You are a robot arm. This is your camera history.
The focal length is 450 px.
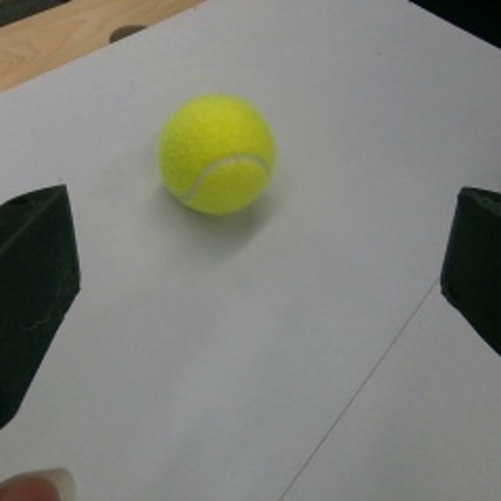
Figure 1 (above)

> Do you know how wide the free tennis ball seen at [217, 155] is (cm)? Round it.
Roughly 6 centimeters.
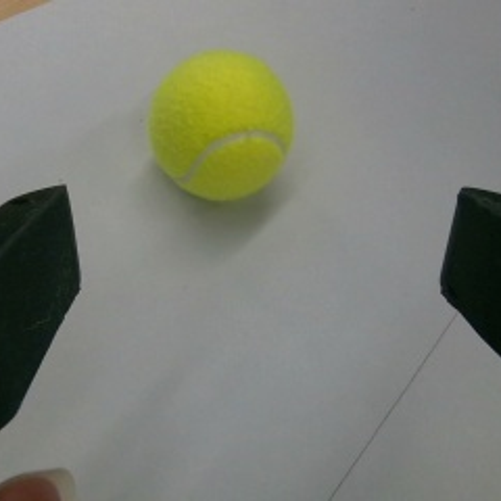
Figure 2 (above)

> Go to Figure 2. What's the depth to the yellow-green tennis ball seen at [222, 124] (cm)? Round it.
Roughly 18 centimeters.
